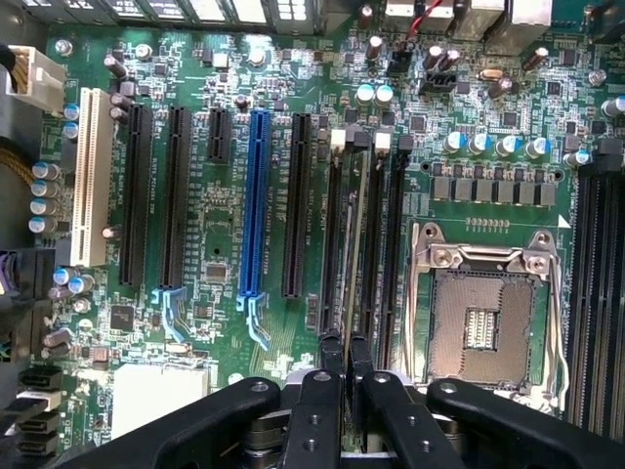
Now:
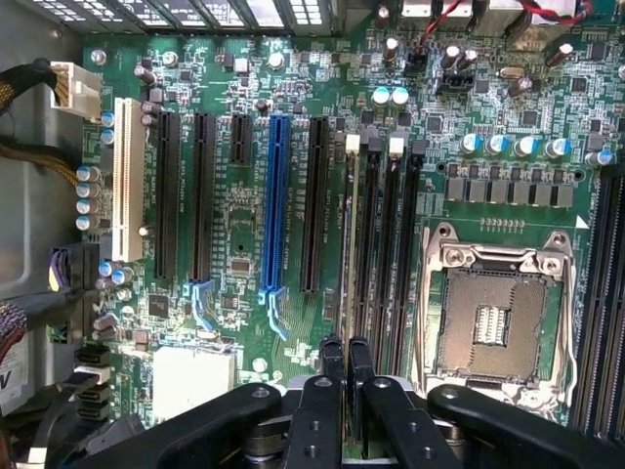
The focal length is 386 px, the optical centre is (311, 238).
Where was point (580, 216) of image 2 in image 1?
[562, 215]
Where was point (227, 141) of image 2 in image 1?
[203, 138]
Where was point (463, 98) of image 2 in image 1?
[445, 98]
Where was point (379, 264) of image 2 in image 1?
[365, 267]
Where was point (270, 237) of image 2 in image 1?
[250, 239]
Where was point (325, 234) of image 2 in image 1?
[308, 236]
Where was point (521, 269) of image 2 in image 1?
[509, 269]
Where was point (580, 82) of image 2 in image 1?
[555, 86]
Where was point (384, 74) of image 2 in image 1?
[367, 74]
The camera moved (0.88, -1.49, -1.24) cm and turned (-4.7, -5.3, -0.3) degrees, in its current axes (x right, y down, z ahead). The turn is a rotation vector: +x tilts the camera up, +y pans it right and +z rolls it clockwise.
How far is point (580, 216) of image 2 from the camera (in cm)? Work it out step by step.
Match in image 1: (562, 215)
Lens distortion: small
Without the rotation = (562, 215) rotated by (4.7, 5.3, 0.3) degrees = (619, 182)
Parallax in x = 619 - 580 = 39 px
Pixels from centre = 619 - 311 = 308 px
Depth = (focal length * move right - pixels from centre * move ahead) / parallax = (386 * 0.88 - 308 * (-1.24)) / 39 = (339.68 - (-381.92)) / 39 = 721.6 / 39 = 18.5 cm
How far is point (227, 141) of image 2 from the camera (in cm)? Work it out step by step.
Match in image 1: (203, 138)
Lens distortion: small
Without the rotation = (203, 138) rotated by (4.7, 5.3, 0.3) degrees = (239, 105)
Parallax in y = 105 - 141 = -36 px
Pixels from centre = 105 - 238 = -133 px
Depth = (focal length * move down - pixels from centre * move ahead) / parallax = (386 * (-1.49) - (-133) * (-1.24)) / (-36) = (-575.14 - 164.92) / (-36) = -740.06 / (-36) = 20.6 cm
